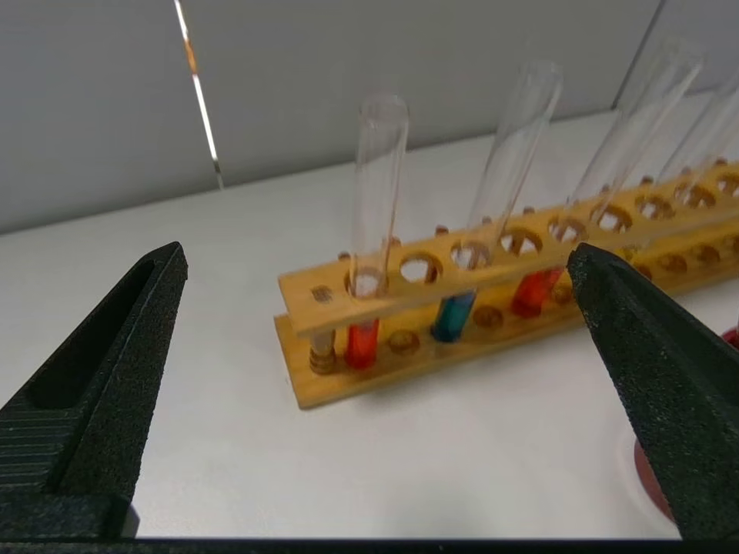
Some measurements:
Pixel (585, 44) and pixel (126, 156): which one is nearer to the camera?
pixel (126, 156)
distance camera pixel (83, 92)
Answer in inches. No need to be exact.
13
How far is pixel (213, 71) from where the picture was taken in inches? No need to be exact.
14
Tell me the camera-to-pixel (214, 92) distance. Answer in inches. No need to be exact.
15
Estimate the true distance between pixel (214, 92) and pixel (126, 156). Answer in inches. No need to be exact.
3
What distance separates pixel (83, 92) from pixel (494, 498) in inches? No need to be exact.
15
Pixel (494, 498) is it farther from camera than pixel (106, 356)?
yes
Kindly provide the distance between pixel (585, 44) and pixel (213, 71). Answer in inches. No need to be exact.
13
